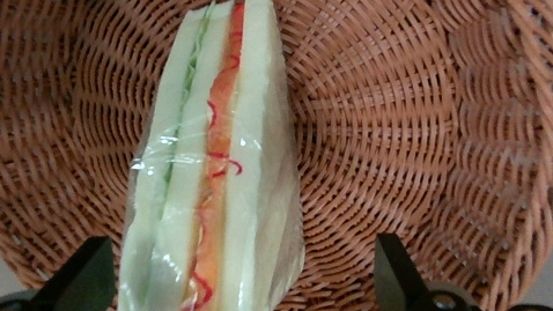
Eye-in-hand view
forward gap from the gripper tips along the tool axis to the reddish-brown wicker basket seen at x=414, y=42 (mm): 67
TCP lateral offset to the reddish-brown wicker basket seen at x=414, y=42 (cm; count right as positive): 7
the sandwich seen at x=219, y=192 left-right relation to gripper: left
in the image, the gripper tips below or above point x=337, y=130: below
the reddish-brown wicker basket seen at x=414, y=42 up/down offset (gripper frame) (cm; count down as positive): -7
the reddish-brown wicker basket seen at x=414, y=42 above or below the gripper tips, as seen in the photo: above
